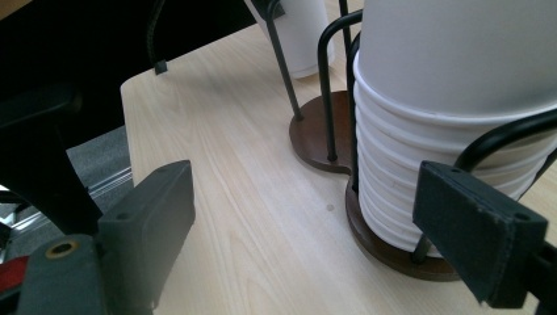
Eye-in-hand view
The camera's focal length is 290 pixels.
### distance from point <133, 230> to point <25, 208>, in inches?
64.6 inches

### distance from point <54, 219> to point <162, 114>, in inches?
9.8 inches

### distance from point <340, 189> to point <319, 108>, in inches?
3.9 inches

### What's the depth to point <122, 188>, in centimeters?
122.7 centimeters

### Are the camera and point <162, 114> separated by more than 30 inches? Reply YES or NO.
NO

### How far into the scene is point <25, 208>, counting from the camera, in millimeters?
1267 millimeters

